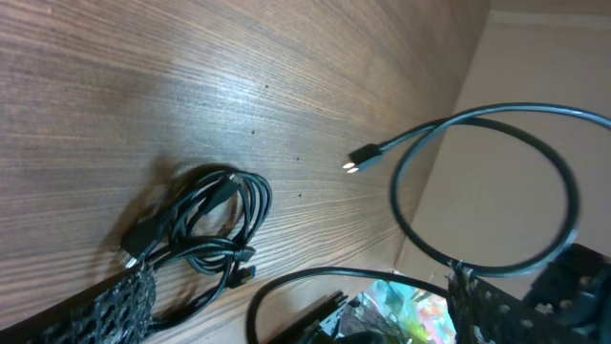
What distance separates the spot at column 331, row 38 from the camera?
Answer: 0.335 meters
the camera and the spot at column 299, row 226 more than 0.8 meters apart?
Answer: no
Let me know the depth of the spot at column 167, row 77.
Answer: 0.210 meters
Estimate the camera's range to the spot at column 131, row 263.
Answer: 0.226 meters
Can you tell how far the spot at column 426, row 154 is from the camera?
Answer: 0.796 meters
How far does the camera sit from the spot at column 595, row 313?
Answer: 0.184 meters
